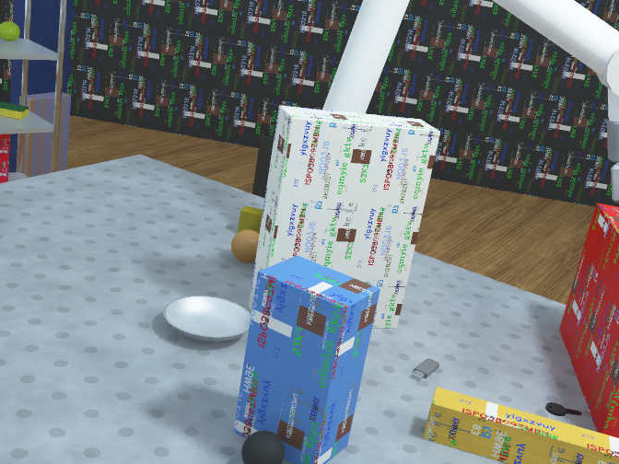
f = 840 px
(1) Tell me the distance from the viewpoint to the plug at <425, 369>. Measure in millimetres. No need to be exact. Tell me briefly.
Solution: 998mm or so.
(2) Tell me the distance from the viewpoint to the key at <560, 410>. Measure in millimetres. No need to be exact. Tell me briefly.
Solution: 969mm or so.
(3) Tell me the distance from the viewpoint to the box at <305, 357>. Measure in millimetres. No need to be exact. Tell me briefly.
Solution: 761mm or so.
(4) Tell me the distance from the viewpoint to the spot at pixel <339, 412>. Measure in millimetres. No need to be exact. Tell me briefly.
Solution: 793mm or so.
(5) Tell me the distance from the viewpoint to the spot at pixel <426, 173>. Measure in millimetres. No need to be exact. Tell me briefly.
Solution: 1032mm or so.
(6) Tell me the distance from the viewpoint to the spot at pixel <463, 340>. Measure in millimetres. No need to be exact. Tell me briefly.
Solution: 1109mm or so.
